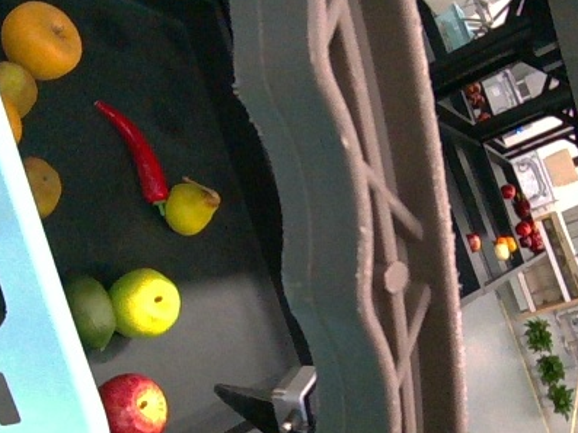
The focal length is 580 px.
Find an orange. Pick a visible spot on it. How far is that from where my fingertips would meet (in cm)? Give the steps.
Where the fingertips would meet: pixel (377, 413), depth ≈ 10.2 cm
Orange: pixel (41, 40), depth ≈ 62.1 cm
Forward = object depth - fingertip depth = 62.1 - 10.2 = 51.9 cm
Right of the fingertips ≈ -31.7 cm
Down from the fingertips ≈ -29.2 cm
Distance = √(forward² + right² + down²) = √(51.9² + (-31.7)² + (-29.2)²) = 67.5 cm
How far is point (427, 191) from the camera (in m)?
0.07
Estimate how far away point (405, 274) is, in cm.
6.6
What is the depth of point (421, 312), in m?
0.07
